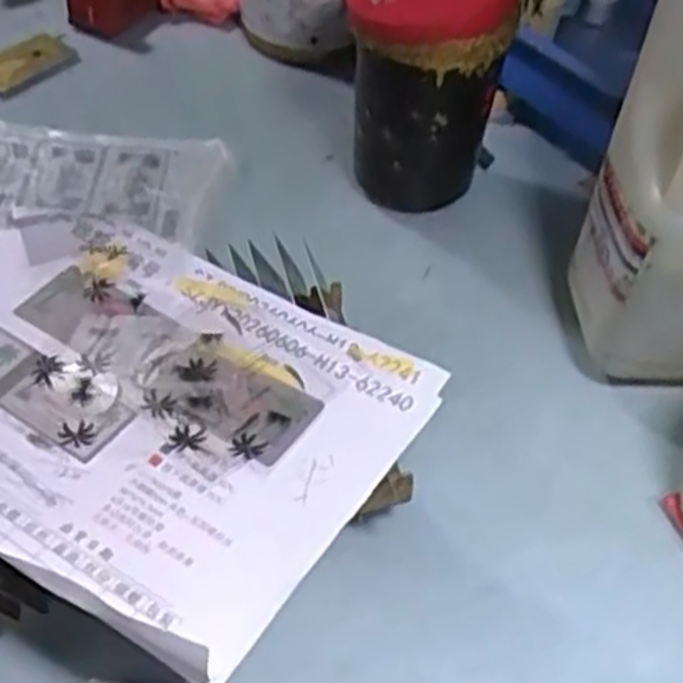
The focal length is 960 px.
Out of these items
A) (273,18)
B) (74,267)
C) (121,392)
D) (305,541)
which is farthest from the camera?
(273,18)

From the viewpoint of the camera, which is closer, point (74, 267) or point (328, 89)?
point (74, 267)

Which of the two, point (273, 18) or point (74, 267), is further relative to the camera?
point (273, 18)

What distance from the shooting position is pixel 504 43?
0.661m

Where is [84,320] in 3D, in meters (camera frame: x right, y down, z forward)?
(-0.151, -0.012, 0.562)

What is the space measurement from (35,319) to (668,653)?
1.345ft

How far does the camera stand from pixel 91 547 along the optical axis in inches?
18.04

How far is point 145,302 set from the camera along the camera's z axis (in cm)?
57.3

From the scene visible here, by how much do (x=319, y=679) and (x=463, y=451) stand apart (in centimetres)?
17.9

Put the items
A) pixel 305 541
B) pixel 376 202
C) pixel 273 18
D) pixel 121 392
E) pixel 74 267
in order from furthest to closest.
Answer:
pixel 273 18, pixel 376 202, pixel 74 267, pixel 121 392, pixel 305 541

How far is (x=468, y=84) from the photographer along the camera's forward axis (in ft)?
2.218

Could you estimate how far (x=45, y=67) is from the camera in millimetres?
903

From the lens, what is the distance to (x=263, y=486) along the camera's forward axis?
1.572ft

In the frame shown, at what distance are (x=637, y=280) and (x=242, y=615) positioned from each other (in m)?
0.308

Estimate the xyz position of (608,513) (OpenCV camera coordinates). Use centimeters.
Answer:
(16.4, 10.6, 58.7)

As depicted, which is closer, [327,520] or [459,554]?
[327,520]

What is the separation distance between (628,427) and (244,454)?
0.279m

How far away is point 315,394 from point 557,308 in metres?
0.259

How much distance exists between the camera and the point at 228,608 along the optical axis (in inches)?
16.84

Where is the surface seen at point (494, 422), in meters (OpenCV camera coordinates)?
(0.101, 0.053, 0.631)

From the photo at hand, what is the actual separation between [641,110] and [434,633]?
0.318 m

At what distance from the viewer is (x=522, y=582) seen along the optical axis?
0.552 metres

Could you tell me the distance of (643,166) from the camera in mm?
553
